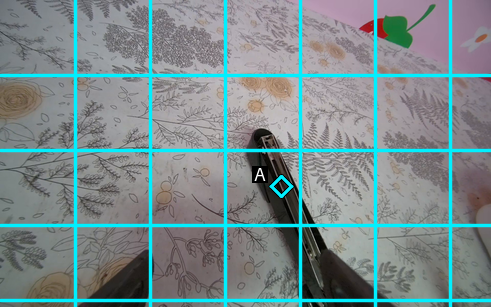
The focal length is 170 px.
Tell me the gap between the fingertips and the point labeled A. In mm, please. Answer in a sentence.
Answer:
Distance from the claw tips to the point labeled A is estimated at 78 millimeters.
